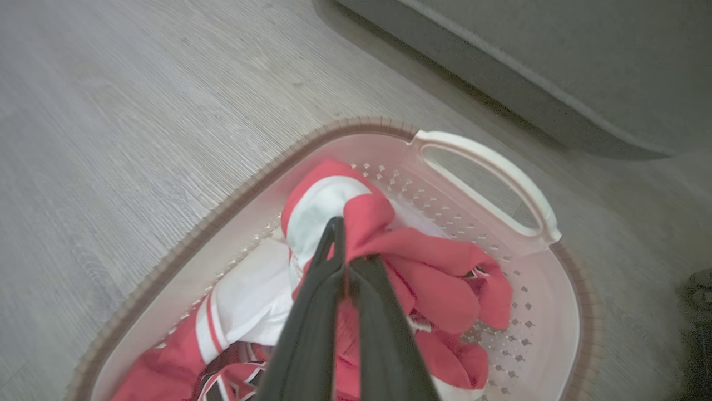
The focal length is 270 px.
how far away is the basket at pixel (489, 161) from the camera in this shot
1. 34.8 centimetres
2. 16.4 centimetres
2
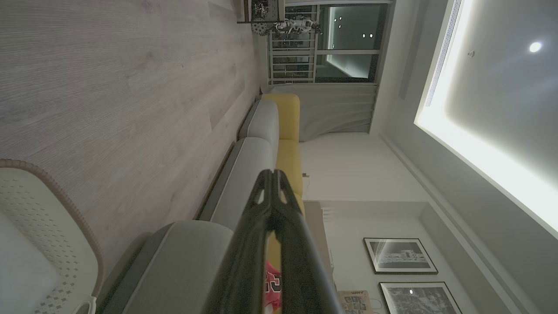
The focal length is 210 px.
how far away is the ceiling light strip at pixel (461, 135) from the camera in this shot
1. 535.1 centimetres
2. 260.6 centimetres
2
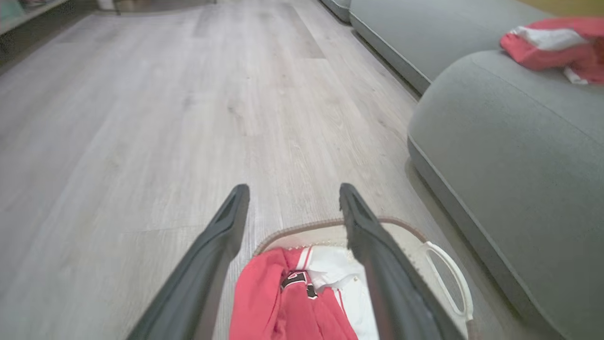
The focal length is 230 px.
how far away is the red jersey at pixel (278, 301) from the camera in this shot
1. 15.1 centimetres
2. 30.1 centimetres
2
